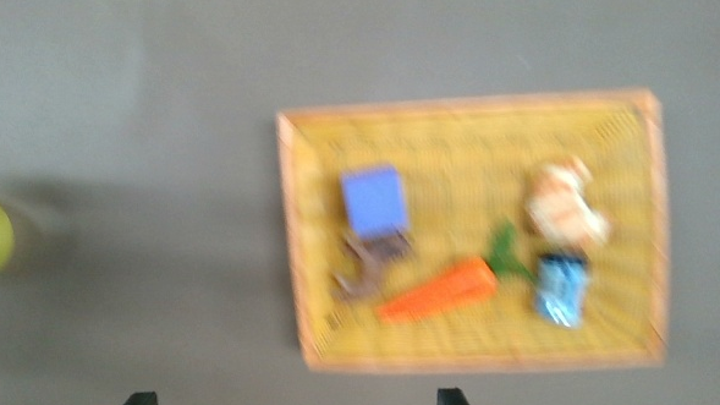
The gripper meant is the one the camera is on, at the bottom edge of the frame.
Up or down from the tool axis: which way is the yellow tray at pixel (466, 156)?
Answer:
up
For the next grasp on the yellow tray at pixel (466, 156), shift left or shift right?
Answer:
right
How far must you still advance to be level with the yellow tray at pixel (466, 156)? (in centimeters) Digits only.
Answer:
38.9
